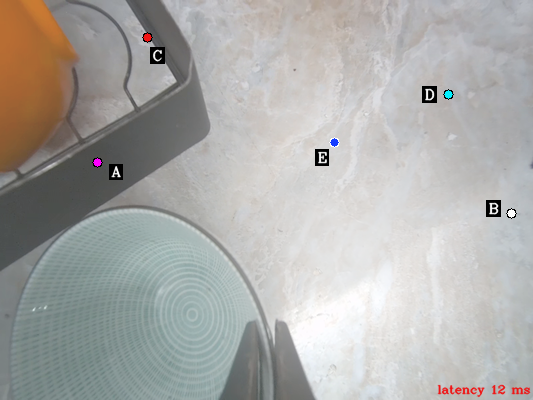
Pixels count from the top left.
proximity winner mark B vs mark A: Mark A
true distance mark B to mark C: 29.9 centimetres
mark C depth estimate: 15.9 centimetres
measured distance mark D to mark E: 10.6 centimetres
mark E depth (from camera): 16.5 centimetres
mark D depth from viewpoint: 18.1 centimetres
